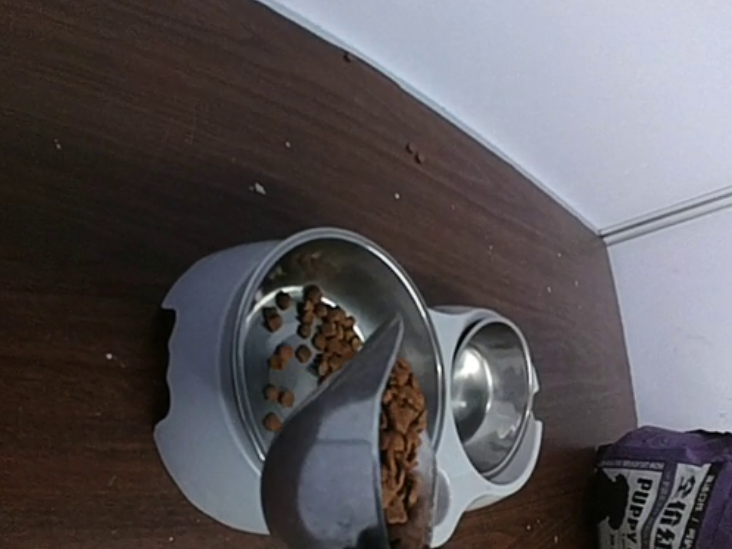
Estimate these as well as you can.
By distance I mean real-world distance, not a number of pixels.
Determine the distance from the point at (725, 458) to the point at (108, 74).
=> My estimate is 54.8 centimetres.
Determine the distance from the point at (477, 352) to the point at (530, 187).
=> My estimate is 34.8 centimetres.
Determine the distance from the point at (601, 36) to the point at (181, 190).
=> My estimate is 43.7 centimetres.
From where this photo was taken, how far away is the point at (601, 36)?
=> I'd say 43.8 centimetres.
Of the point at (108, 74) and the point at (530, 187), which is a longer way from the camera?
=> Probably the point at (530, 187).
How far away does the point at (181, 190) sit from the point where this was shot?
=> It's about 26.3 centimetres away.
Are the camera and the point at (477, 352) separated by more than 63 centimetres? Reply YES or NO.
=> NO
